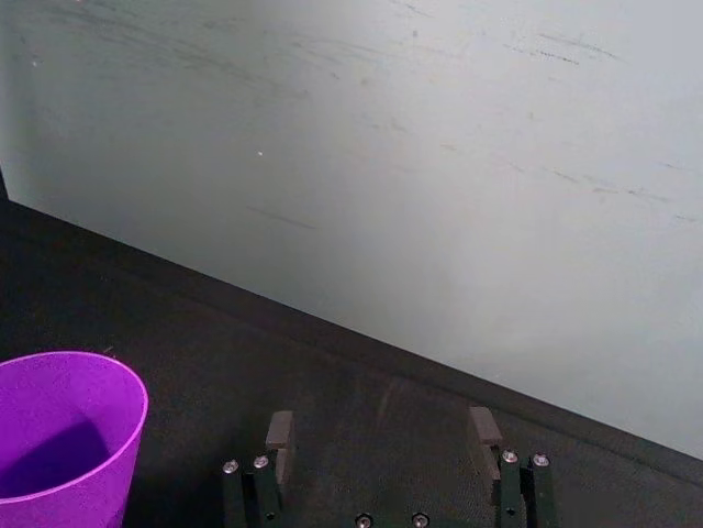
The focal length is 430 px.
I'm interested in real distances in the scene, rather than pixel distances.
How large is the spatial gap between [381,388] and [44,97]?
2.451ft

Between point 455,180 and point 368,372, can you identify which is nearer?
point 368,372

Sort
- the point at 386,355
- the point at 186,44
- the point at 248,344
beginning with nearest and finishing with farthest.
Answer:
the point at 248,344 < the point at 386,355 < the point at 186,44

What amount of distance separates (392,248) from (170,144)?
0.38m

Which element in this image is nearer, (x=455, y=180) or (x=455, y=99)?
(x=455, y=99)

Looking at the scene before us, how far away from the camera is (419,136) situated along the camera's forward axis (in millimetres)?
579

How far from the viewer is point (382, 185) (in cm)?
61.7

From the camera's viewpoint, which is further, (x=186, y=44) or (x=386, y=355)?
(x=186, y=44)

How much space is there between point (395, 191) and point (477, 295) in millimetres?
197

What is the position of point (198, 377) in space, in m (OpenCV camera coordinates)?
(-0.102, 0.076, 0.288)

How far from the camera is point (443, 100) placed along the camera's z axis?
0.55 metres

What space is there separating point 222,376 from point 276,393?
3.8 cm

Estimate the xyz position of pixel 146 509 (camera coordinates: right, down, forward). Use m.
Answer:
(-0.104, 0.125, 0.218)

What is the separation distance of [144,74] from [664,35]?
26.61 inches

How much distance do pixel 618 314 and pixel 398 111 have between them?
0.42 meters

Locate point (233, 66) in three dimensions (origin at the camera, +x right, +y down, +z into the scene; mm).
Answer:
(-165, -279, 605)

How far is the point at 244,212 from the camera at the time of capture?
2.267ft

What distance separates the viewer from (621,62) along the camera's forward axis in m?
0.49

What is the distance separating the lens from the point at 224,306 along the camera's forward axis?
35.8cm

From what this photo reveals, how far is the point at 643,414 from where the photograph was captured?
0.65 meters

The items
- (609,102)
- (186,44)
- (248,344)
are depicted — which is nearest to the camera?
(248,344)

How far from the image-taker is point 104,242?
0.39m

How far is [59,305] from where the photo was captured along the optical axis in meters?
0.31
